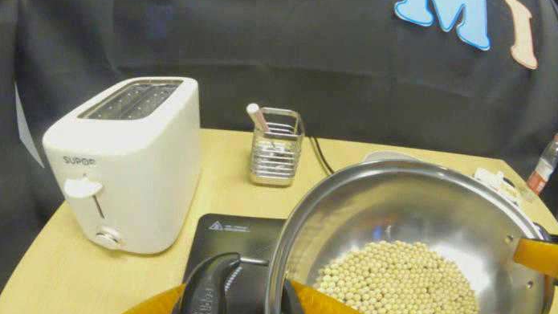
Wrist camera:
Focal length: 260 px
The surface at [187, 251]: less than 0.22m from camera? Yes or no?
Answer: no
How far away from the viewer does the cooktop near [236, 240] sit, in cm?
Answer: ~24.3cm
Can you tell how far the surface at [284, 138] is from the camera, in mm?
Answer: ~402mm
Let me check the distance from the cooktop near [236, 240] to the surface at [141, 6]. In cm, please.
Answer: ~54.8cm
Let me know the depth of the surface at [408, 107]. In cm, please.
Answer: ~62.9cm
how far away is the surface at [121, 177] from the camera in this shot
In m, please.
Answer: ~0.187m
